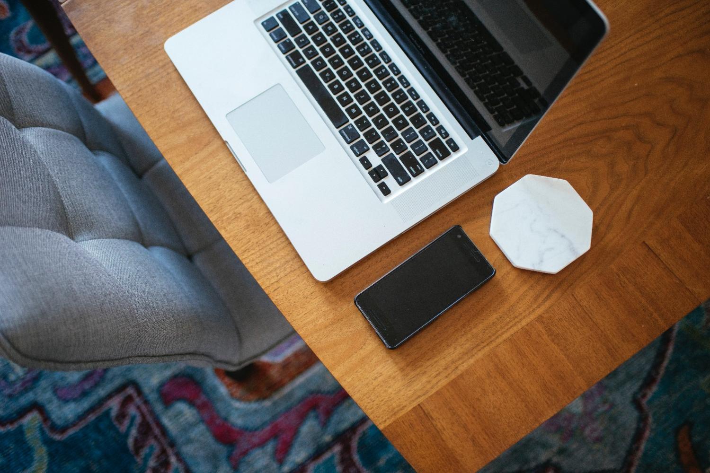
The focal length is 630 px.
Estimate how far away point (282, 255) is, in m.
0.76
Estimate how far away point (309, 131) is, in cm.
76.2
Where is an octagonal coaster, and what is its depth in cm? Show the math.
Pixel: (541, 223)
Endpoints: (492, 206), (590, 241)
Span in pixels = sqrt((590 - 492)**2 + (241 - 206)**2) = 104 px
True span ~ 12.4 cm
Depth = focal length * true span / span in pixels = 630 * 12.4 / 104 = 75.1 cm
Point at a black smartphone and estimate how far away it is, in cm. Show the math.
Pixel: (423, 287)
Endpoints: (370, 324), (477, 249)
Span in pixels = sqrt((477 - 370)**2 + (324 - 249)**2) = 131 px
True span ~ 15.2 cm
Depth = focal length * true span / span in pixels = 630 * 15.2 / 131 = 73.1 cm
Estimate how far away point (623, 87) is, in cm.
79.7
